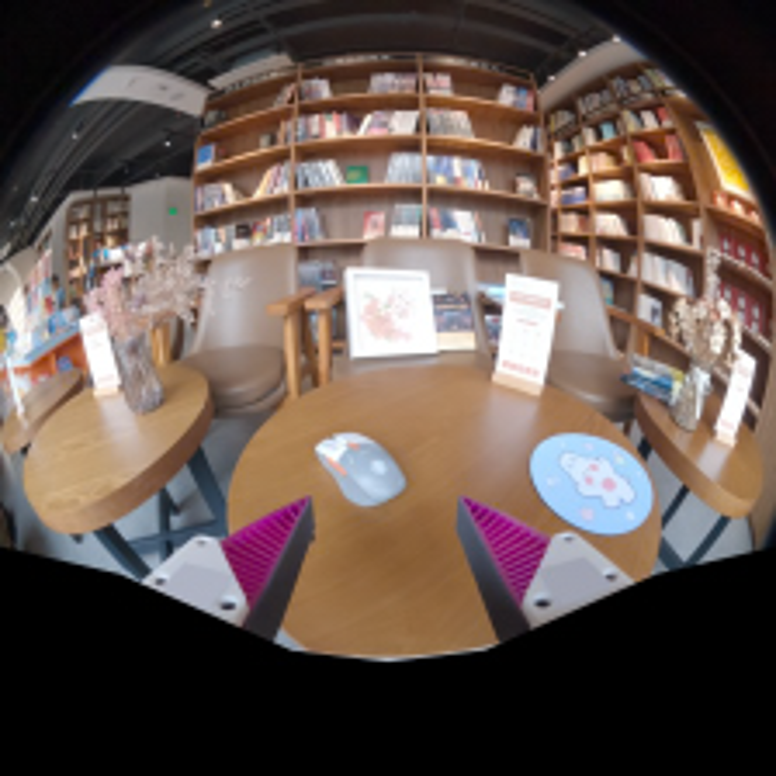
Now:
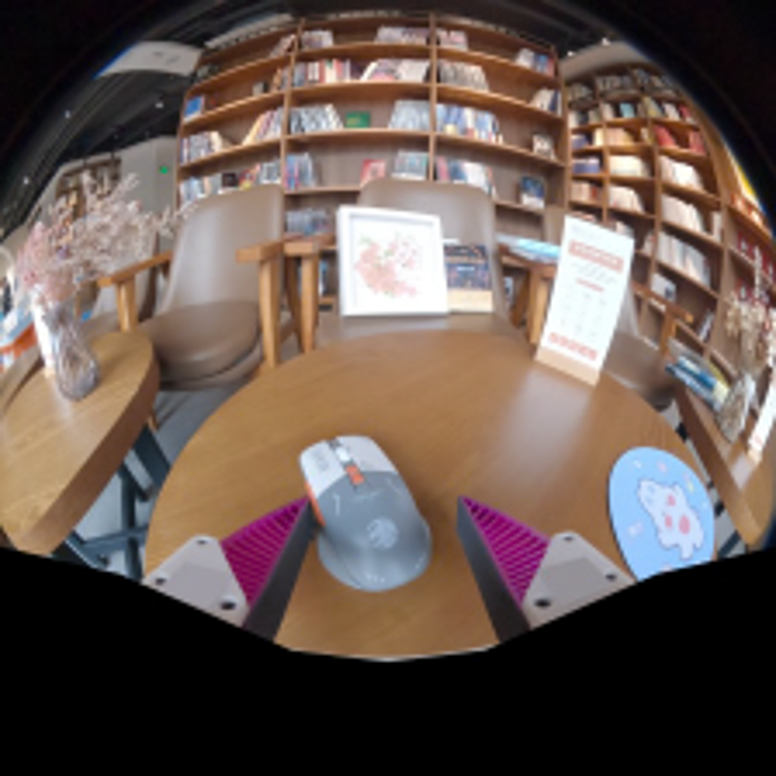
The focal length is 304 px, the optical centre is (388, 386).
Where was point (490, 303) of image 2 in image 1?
[473, 341]
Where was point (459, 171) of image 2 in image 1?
[449, 220]
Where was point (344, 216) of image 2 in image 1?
[350, 276]
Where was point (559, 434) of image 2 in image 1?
[498, 426]
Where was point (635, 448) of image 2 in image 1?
[563, 434]
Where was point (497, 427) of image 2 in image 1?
[453, 423]
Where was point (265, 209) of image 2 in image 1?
[282, 267]
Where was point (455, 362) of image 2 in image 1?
[431, 386]
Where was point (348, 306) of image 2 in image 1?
[356, 350]
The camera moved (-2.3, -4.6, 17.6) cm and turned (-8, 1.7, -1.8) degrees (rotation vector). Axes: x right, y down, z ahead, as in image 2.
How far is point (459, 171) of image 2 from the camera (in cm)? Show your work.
Same point in image 1: (449, 220)
Lens distortion: too large to triangulate
Depth ≈ 138.3 cm
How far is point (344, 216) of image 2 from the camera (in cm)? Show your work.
Same point in image 1: (350, 276)
Lens distortion: too large to triangulate
Depth ≈ 67.0 cm
